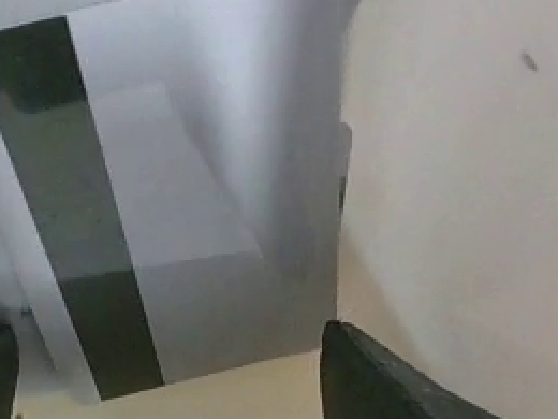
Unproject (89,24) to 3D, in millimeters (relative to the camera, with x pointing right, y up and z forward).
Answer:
(-30, 29, 130)

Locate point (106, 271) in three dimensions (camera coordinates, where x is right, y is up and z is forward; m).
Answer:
(-0.032, -0.011, 0.152)

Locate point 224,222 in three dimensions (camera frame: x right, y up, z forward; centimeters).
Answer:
(-1.0, -0.2, 15.4)

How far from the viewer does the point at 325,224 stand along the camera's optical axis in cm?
15.9

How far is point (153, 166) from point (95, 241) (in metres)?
0.018

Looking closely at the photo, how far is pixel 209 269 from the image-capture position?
158mm

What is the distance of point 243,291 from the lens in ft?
0.533

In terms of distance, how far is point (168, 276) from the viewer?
156 millimetres

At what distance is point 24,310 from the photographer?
152mm

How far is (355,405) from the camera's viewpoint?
5.08 inches

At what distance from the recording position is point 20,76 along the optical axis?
13.0 centimetres

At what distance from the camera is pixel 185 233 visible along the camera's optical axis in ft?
0.501

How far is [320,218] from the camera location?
158mm
